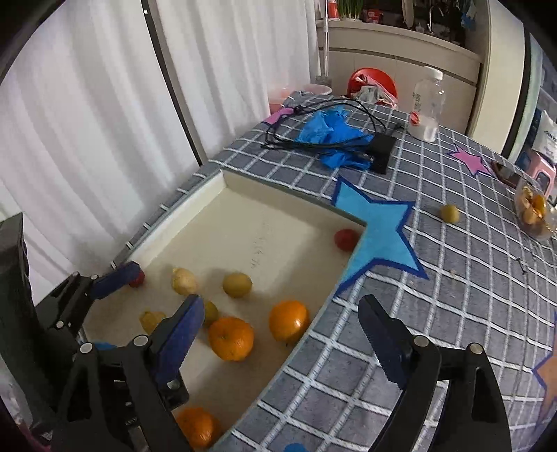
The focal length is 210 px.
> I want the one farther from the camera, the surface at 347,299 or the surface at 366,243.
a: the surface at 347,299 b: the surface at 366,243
b
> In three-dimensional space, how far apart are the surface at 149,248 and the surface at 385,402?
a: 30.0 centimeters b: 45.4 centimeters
a
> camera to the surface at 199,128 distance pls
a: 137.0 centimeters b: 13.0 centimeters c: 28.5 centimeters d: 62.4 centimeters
d
